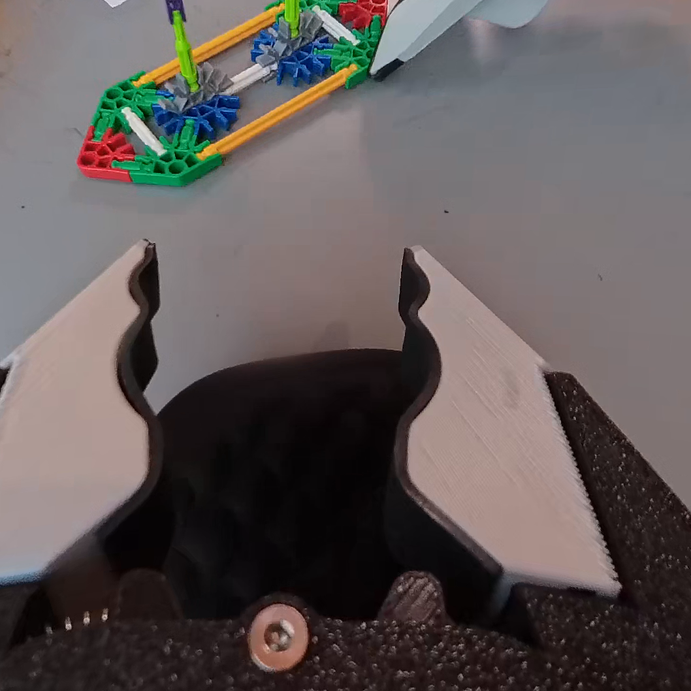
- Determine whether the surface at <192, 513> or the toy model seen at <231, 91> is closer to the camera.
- The surface at <192, 513>
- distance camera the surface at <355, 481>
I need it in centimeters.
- 16.3 centimeters
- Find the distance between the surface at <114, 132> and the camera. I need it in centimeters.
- 21.0 centimeters
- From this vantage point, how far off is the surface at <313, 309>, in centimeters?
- 20.1 centimeters
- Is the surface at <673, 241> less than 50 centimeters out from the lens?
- Yes
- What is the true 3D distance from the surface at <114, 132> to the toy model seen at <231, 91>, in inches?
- 2.2 inches
